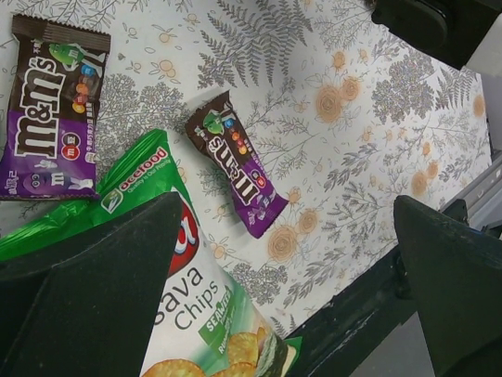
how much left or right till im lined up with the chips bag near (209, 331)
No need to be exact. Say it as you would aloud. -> Two inches to the left.
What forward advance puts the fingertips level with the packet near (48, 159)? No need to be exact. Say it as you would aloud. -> Three inches.
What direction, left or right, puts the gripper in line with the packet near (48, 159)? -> Left.
